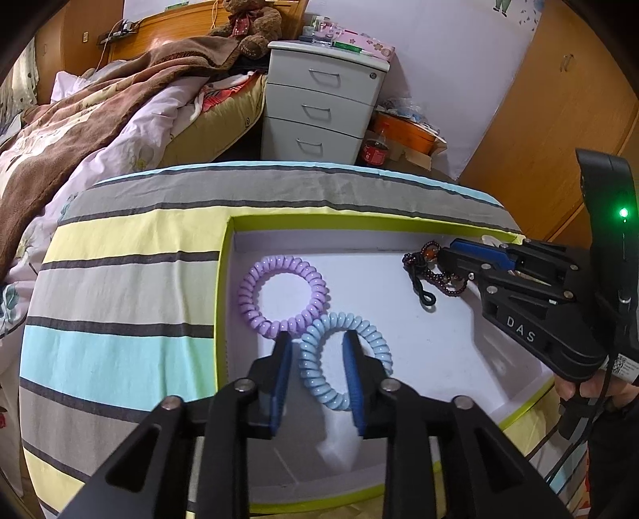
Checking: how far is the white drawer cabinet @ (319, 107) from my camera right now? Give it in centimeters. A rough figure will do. Around 72 centimeters.
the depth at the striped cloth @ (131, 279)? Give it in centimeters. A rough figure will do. Somewhere near 13 centimeters.
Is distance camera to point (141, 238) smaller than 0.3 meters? yes
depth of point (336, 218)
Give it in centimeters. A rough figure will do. 15 centimeters or so.
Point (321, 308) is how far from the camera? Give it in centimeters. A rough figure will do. About 14 centimeters from the camera.
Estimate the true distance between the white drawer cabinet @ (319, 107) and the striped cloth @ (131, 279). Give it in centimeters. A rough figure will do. Close to 84 centimeters.
